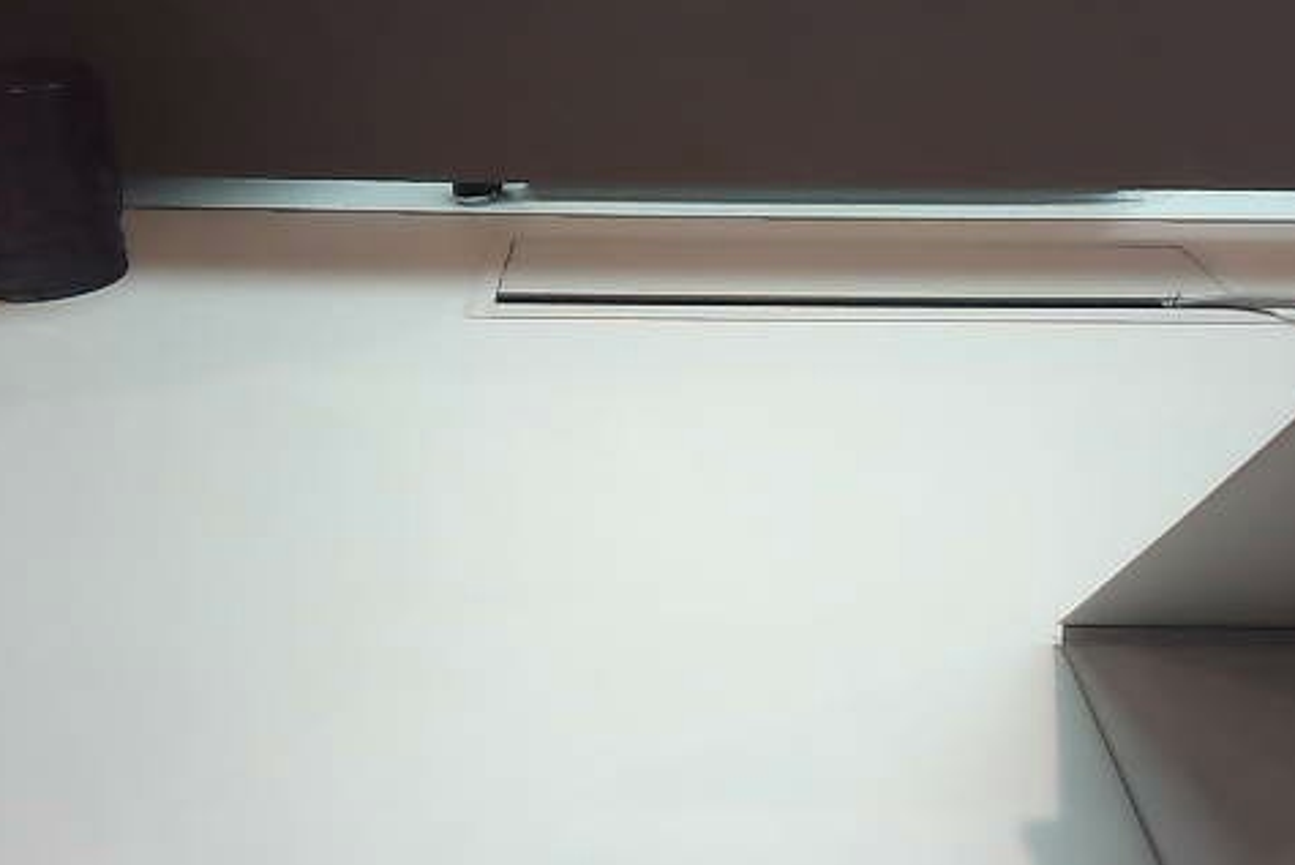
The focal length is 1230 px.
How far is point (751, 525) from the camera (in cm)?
41.2
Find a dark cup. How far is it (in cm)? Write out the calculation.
Position in the image: (17, 132)
Edge pixels: (3, 64), (44, 298)
Size in the image = √((44 - 3)² + (298 - 64)²) = 238 px
Real size ≈ 10.0 cm
Depth = focal length × real size / size in the image = 1230 × 10.0 / 238 = 51.7 cm
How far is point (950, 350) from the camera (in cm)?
54.1
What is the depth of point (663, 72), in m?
0.659
